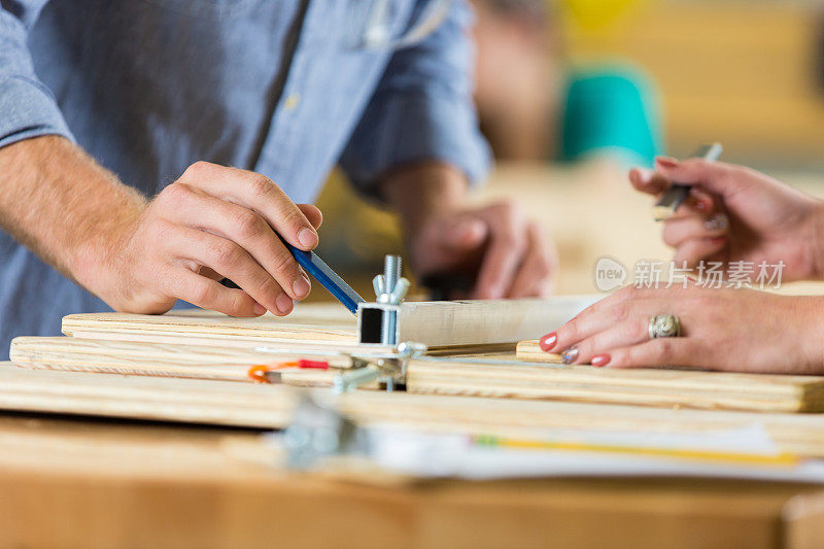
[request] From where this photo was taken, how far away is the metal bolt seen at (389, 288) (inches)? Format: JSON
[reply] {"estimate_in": 33.2}
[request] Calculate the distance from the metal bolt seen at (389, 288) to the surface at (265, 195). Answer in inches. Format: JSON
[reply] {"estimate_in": 4.0}
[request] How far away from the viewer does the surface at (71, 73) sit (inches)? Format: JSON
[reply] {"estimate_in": 47.0}
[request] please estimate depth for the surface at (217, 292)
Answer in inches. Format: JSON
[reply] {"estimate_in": 35.3}
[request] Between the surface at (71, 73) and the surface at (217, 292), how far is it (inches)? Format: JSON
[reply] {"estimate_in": 15.3}
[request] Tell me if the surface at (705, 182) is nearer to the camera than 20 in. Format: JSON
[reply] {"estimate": false}
